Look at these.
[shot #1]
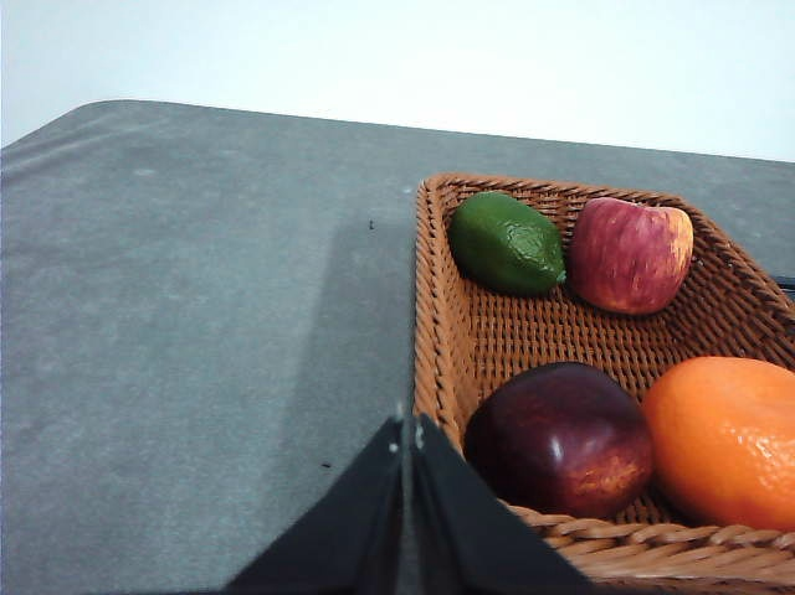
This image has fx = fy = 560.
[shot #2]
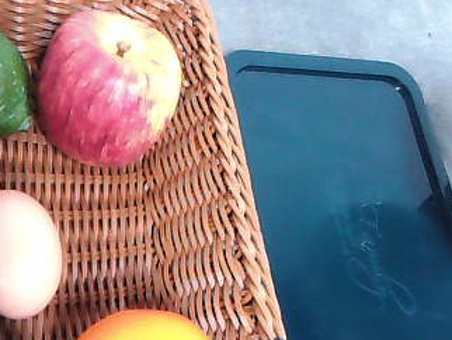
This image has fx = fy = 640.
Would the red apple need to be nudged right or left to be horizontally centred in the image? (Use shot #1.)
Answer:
Left.
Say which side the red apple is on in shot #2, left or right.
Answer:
Left.
